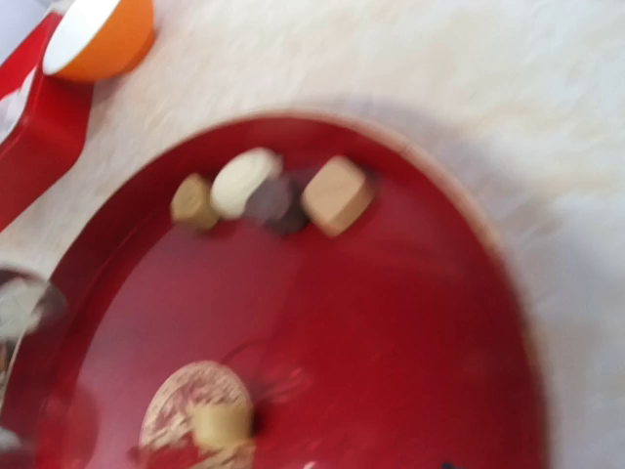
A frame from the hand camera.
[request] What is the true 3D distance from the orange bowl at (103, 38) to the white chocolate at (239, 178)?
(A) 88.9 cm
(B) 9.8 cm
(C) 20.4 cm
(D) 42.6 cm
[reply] C
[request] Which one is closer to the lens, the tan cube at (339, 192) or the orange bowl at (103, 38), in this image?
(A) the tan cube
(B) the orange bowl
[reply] A
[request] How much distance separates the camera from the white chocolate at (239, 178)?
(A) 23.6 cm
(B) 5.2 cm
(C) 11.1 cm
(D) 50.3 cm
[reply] A
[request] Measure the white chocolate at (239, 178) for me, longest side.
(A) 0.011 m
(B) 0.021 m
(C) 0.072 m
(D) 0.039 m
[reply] D
